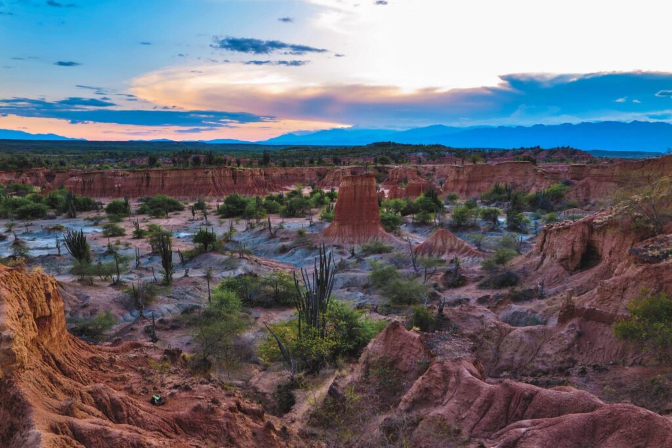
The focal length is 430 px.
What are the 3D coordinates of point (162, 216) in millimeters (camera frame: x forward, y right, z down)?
(60500, -24362, -1013)

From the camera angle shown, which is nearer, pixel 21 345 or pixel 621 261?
pixel 21 345

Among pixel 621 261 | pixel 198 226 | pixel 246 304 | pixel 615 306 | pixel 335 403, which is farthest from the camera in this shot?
pixel 198 226

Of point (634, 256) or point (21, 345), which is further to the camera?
point (634, 256)

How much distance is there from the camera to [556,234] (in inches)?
938

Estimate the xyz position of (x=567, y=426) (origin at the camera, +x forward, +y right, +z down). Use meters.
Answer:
(7.94, 4.27, 3.73)

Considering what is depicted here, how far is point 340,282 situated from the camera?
101 feet

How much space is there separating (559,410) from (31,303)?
10700mm

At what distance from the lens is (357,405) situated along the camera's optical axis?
39.2ft

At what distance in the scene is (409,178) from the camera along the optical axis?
79.3 m

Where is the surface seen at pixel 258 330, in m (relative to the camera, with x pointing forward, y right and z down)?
(21.14, -3.81, 5.25)

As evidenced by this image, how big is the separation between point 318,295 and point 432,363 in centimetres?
714

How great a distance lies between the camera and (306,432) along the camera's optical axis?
11586mm

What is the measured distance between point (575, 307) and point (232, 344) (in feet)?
44.2

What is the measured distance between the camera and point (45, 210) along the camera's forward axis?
58.2 meters

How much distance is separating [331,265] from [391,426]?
24.6 meters

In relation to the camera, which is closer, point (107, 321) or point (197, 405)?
point (197, 405)

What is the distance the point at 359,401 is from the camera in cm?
1212

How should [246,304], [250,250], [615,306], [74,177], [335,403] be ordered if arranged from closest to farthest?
[335,403], [615,306], [246,304], [250,250], [74,177]

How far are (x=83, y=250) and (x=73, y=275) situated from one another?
4.37 meters

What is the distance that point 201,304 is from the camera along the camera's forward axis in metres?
25.1

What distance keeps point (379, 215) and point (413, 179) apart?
35345 mm

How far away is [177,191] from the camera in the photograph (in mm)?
76125
